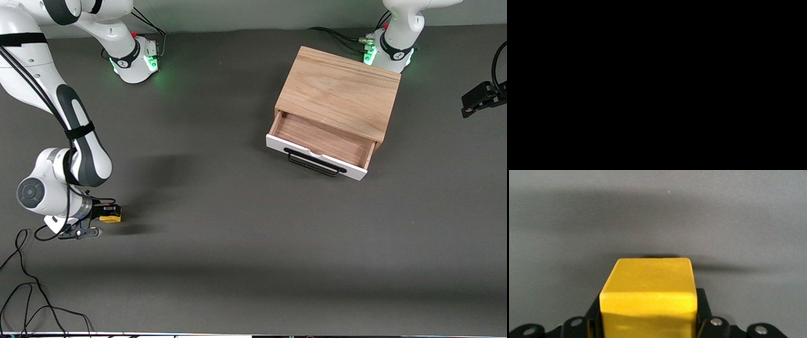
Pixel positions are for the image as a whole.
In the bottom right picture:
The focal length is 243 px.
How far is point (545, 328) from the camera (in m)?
0.189
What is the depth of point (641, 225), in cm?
17.2
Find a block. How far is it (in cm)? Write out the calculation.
Position in the image: (648, 309)
Endpoints: (600, 313), (697, 313)
Size in the image = 697 - 600 = 97 px
Real size ≈ 5.0 cm
Distance = focal length · real size / size in the image = 243 · 5.0 / 97 = 12.5 cm
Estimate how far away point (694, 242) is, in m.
0.174
